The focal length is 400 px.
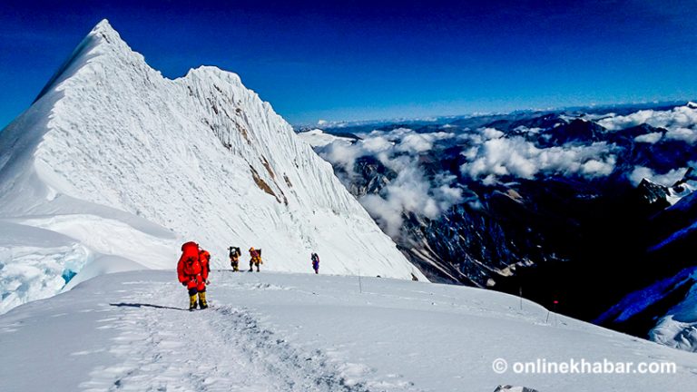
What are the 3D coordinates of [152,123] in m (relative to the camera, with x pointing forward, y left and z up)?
(58.84, 28.99, 10.70)

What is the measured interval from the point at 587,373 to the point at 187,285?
11180 millimetres

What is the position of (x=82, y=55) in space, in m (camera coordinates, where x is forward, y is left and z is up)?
(58.25, 39.09, 20.58)

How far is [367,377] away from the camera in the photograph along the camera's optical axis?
6.75 meters

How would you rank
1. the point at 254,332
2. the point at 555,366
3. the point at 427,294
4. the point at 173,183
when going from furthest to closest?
1. the point at 173,183
2. the point at 427,294
3. the point at 254,332
4. the point at 555,366

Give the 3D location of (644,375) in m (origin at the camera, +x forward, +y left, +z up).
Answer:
(7.44, -5.55, -3.36)

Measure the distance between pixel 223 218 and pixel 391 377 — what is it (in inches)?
2240

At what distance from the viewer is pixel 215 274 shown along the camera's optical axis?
2305 cm

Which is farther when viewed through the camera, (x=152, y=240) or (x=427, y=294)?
(x=152, y=240)

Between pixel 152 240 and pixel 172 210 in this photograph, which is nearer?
pixel 152 240

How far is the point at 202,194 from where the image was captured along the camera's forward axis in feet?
195

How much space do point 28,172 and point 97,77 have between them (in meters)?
26.6

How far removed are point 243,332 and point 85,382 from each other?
3.77 m

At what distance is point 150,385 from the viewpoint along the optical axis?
6.29 metres

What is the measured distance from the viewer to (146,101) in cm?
6212

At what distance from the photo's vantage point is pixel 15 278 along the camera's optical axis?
619 inches

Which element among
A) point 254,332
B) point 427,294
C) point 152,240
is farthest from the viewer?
point 152,240

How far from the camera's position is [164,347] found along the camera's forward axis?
820 cm

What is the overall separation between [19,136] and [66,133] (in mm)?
4487

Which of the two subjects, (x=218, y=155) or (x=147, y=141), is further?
(x=218, y=155)

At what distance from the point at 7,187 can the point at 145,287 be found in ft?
73.7

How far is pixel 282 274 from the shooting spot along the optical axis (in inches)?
977

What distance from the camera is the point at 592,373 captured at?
7.35 metres
